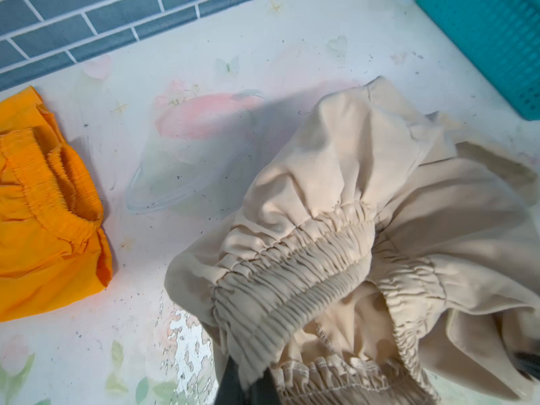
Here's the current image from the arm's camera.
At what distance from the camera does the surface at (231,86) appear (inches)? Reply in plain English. The surface at (231,86) lies at roughly 15.3in from the camera.
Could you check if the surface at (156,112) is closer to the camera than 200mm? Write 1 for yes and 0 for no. 0
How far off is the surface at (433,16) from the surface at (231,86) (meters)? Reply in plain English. The surface at (433,16) lies at a distance from the surface at (231,86) of about 0.369m.
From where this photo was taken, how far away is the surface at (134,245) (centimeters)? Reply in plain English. The depth of the surface at (134,245) is 30.0cm.
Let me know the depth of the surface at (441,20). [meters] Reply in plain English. From the lens, the surface at (441,20) is about 0.446m away.
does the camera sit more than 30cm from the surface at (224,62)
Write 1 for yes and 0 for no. 1
